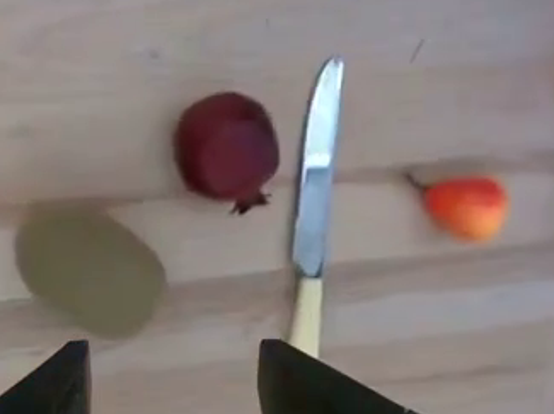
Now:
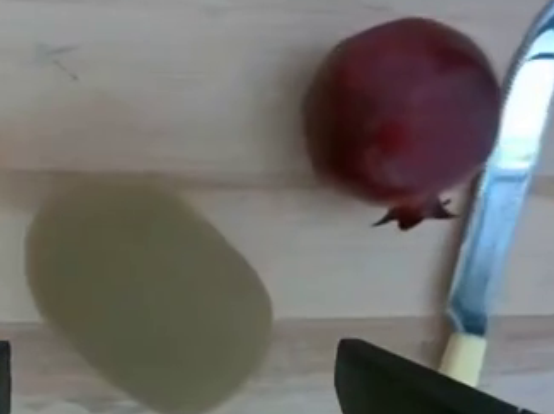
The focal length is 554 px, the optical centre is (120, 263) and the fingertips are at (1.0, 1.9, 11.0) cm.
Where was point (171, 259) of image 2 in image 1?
[102, 249]
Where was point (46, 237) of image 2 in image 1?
[27, 243]
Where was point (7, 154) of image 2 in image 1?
out of view
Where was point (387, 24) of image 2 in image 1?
[211, 96]
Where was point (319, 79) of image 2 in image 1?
[179, 129]
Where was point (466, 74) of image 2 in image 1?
[249, 124]
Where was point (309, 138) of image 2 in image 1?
[177, 163]
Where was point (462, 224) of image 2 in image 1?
[295, 206]
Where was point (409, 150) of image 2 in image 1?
[225, 169]
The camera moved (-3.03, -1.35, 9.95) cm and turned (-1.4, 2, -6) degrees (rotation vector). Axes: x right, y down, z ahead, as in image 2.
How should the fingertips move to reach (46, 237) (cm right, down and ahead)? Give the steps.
Same point in image 1: (27, 243)
Lens distortion: small
Corrected for the turn = (27, 243) rotated by (1.4, -2, 6) degrees = (10, 219)
Disparity in x = 10 - 46 = -36 px
Pixels from centre = 10 - 120 = -110 px
Depth = (focal length * move right - pixels from centre * move ahead) / disparity = (554 * (-3.03) - (-110) * 9.95) / (-36) = (-1678.62 - (-1094.5)) / (-36) = -584.12 / (-36) = 16.2 cm
Right of the camera = (x - centre x) * depth / focal length = (46 - 120) * 16.2 / 554 = -2.2 cm
Down from the camera = (y - centre y) * depth / focal length = (237 - 263) * 16.2 / 554 = -0.8 cm
From the fingertips = (right, down, depth) - fingertips = (-2.2, -0.8, 16.2) - (1.0, 1.9, 11.0) = (-3.2, -2.7, 5.2) cm
Between the fingers? no
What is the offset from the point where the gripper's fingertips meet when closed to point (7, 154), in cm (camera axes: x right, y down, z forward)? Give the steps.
Same point in image 1: out of view, so can't triangulate
Depth by eye ≈ 16.1 cm
Right of the camera = (x - centre x) * depth / focal length = (7 - 120) * 16.1 / 554 = -3.3 cm
Down from the camera = (y - centre y) * depth / focal length = (154 - 263) * 16.1 / 554 = -3.2 cm
From the fingertips = (right, down, depth) - fingertips = (-3.3, -3.2, 16.1) - (1.0, 1.9, 11.0) = (-4.3, -5.1, 5.1) cm
Between the fingers? no
